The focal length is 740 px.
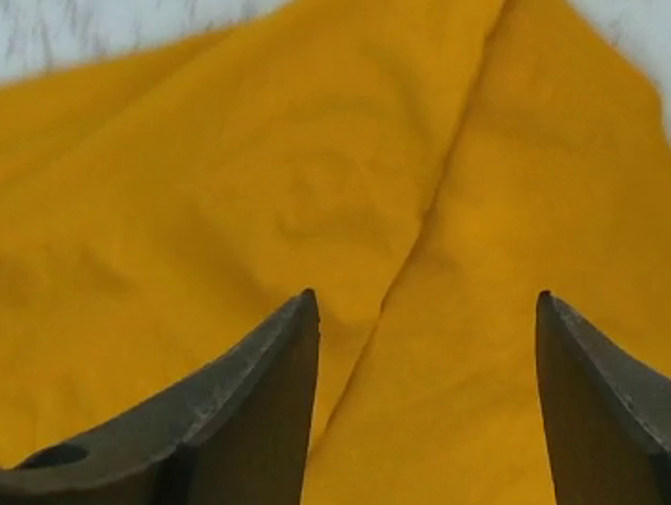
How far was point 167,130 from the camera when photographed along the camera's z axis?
33.2 centimetres

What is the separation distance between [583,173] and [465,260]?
0.211 ft

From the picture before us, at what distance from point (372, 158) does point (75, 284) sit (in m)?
0.144

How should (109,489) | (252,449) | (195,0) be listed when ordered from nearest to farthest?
(109,489)
(252,449)
(195,0)

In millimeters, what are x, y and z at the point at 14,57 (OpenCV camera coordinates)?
(-154, -95, 371)

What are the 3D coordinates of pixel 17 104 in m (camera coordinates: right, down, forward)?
(-0.146, -0.069, 0.358)

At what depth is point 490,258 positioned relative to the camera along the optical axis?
315 mm

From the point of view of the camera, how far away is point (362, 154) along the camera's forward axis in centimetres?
32.1

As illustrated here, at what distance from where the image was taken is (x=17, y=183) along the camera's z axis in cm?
35.0

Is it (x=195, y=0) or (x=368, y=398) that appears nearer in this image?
(x=368, y=398)

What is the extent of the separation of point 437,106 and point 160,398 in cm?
23.9

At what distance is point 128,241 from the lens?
1.115ft

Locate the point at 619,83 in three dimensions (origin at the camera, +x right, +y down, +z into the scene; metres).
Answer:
(0.128, -0.076, 0.313)

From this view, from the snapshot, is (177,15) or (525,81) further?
(177,15)

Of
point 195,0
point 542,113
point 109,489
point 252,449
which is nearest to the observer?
point 109,489

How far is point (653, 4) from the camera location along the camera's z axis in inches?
12.59

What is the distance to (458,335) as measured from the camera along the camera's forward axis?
31.6 centimetres

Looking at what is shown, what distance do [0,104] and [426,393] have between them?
0.781ft

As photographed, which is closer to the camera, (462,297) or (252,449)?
(252,449)

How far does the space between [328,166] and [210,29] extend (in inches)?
3.71

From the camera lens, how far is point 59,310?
13.59 inches

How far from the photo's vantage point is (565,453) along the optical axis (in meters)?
0.116

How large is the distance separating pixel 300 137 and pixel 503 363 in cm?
13.2
